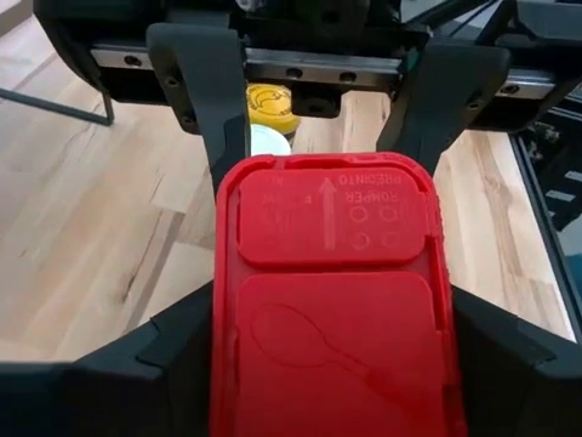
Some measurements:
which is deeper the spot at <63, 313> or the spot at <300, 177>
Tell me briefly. The more distant is the spot at <63, 313>.
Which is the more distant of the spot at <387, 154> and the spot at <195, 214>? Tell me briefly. The spot at <195, 214> is further.
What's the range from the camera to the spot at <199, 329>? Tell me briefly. 7.4 cm, roughly.
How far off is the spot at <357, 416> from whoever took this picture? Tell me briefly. I'd estimate 7.7 cm.
